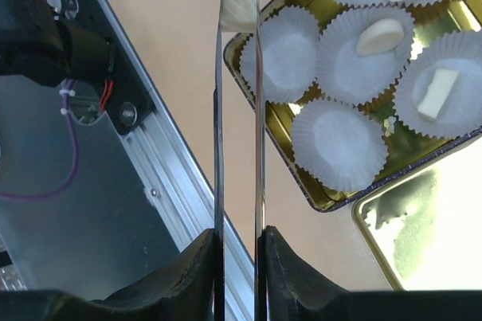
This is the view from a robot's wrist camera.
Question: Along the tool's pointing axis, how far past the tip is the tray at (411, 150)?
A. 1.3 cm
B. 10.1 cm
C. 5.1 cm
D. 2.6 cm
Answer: B

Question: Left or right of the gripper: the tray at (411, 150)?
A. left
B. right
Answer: B

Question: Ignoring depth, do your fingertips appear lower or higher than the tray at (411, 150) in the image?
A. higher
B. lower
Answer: B

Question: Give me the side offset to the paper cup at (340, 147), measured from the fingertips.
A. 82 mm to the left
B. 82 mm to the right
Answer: B

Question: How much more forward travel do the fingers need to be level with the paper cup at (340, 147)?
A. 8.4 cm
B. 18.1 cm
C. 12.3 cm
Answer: C

